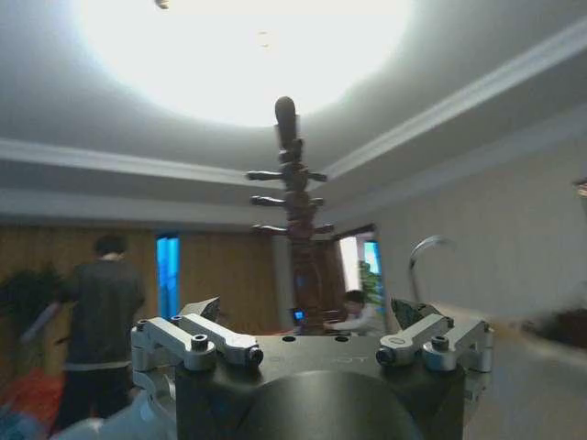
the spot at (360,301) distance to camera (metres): 4.0
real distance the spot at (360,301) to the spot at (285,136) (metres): 3.2
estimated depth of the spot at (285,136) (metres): 1.0
